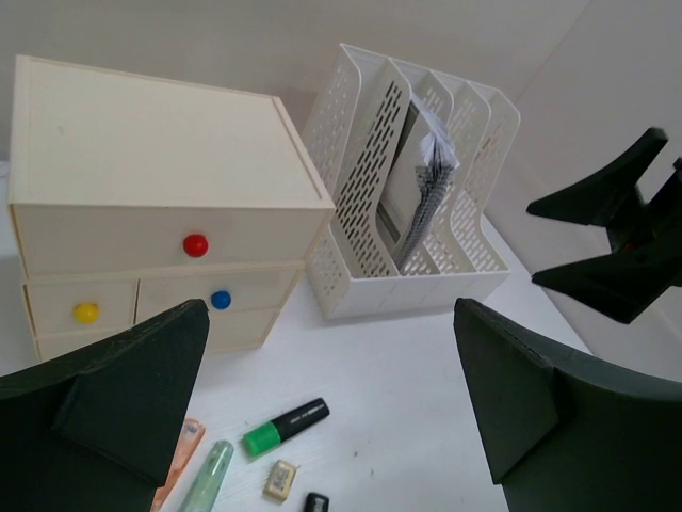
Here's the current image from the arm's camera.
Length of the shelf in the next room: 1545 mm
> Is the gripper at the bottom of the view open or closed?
It is open.
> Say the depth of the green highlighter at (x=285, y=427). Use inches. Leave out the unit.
17.8
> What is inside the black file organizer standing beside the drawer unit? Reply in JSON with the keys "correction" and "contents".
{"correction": "The file organizer is white, not black.", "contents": "some papers or thin packets"}
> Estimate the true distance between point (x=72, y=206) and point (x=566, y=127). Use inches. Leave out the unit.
33.8
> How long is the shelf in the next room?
The shelf in the next room is 1545 mm long.
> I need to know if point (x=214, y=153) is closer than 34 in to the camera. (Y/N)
Y
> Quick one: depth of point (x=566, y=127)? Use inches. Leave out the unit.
32.2
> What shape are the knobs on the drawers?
Round, like balls.
